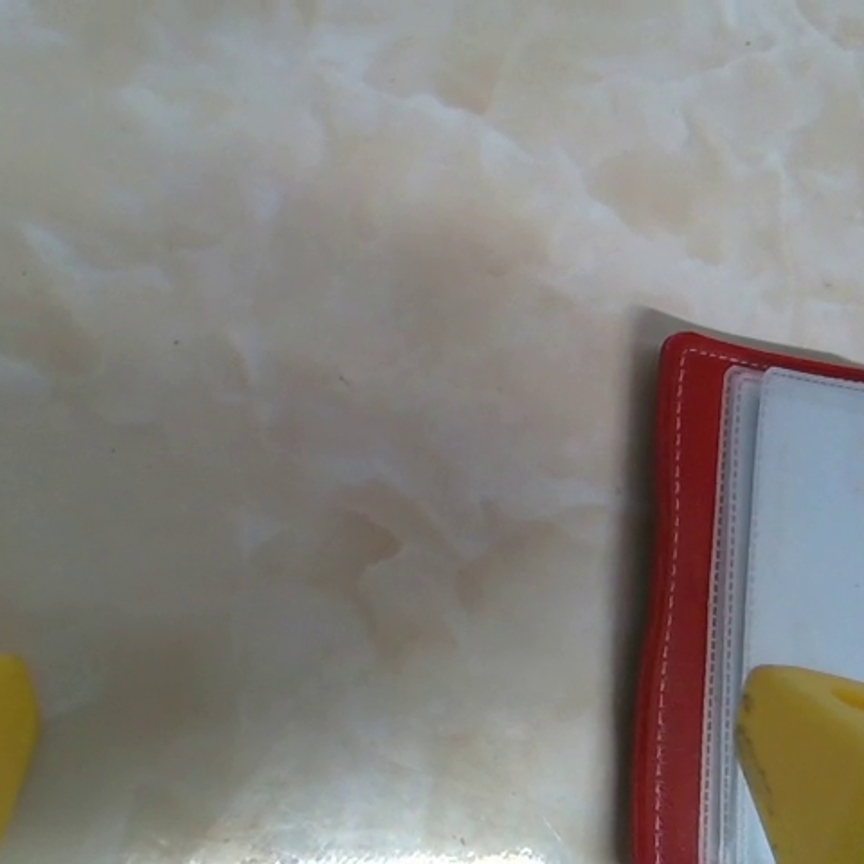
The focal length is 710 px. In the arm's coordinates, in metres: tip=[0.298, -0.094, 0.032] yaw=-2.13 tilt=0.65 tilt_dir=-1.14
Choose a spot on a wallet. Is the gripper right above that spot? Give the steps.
Wallet: pixel (810, 477)
Where the gripper would land: (336, 662)
Gap right in the image ≈ 0.092 m
Gap up in the image ≈ 0.030 m
Image right, in the arm's axes = (cos(yaw), sin(yaw)) = (cos(-2.13), sin(-2.13)) = (-0.531, -0.848)
Image up, in the arm's axes = (-sin(yaw), cos(yaw)) = (0.848, -0.531)
Move = gap right · image right + gap up · image up = 0.092 · (-0.531, -0.848) + 0.030 · (0.848, -0.531) = (-0.023, -0.094) m
Target = tip + move = (0.298, -0.094) + (-0.023, -0.094) = (0.275, -0.188) m
Distance to move = √((-0.023)² + (-0.094)²) = 0.097 m
Lined up (within 0.02 m)? 0.097 ≥ 0.02, so no
